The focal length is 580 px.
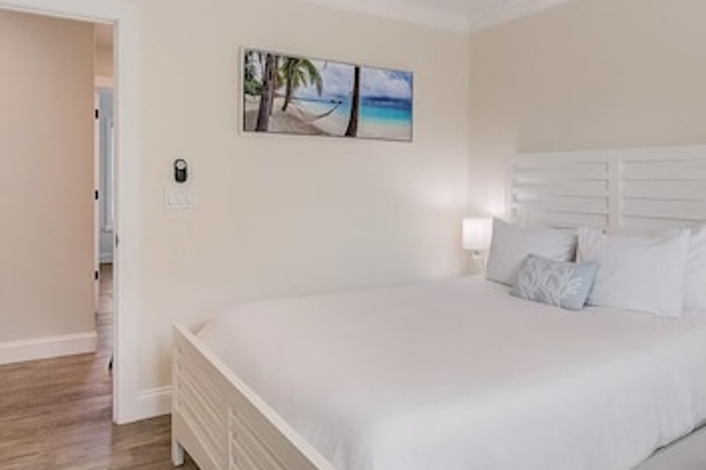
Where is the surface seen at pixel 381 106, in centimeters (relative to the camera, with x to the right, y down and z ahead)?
(22, -92, 401)

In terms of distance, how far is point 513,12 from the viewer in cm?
391

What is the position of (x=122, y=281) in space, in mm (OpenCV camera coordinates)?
(-1231, 237, 3325)

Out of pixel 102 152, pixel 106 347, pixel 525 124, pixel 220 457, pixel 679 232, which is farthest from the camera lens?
pixel 102 152

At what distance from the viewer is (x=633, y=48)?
10.4ft

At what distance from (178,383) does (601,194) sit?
2.51 meters

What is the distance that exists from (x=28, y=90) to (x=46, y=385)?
2113 mm

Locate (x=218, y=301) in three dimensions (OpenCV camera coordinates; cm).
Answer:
(-78, 38, 360)

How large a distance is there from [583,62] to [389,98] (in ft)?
4.35

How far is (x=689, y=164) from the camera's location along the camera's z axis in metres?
2.89

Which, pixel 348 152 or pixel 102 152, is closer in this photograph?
pixel 348 152

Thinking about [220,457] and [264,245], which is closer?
[220,457]

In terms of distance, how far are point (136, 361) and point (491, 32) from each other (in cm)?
322

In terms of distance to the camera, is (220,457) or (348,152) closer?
(220,457)

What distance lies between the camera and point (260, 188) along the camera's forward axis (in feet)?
12.0

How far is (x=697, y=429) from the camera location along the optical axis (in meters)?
2.24

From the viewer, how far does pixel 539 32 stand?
3753 millimetres

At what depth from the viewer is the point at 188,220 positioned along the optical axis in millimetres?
3472

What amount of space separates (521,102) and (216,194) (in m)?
2.15

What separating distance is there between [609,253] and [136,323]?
8.37ft

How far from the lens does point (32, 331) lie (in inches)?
180

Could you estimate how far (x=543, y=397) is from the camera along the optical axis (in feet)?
5.85

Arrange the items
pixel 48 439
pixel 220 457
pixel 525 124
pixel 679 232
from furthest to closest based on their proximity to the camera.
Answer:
pixel 525 124, pixel 48 439, pixel 679 232, pixel 220 457
